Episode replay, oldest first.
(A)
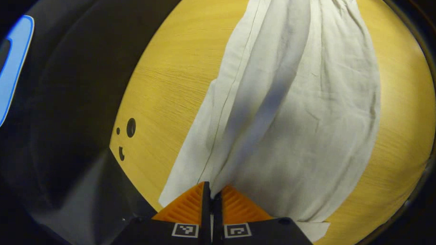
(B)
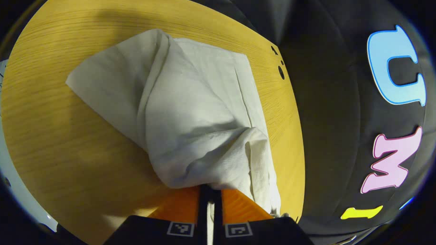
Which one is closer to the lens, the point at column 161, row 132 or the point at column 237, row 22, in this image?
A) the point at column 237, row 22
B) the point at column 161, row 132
B
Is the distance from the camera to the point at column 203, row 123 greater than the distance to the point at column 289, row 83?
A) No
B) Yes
A
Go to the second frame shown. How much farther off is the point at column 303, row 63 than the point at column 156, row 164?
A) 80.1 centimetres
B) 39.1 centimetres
B
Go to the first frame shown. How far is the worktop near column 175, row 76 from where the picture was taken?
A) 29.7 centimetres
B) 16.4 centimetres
A
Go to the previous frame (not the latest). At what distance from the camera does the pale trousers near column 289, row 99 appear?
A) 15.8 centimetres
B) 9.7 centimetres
A
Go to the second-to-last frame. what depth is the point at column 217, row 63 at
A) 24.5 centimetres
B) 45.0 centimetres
A
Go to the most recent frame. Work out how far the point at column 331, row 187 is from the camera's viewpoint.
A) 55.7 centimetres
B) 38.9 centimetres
A
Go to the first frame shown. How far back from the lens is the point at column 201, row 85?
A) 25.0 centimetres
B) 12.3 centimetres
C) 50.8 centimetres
A
